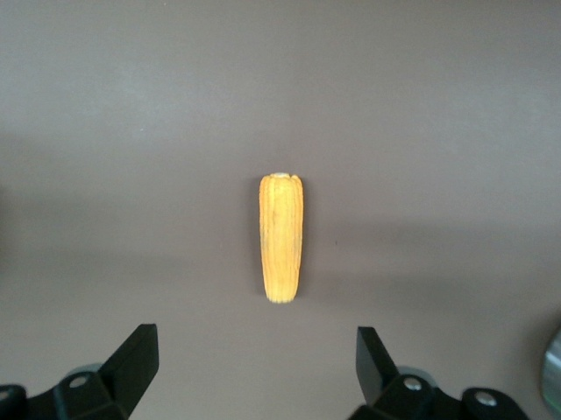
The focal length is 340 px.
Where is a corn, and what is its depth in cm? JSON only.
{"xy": [281, 194], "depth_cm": 37.8}
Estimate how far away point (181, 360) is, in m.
0.47
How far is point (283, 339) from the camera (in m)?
0.46
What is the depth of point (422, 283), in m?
0.44
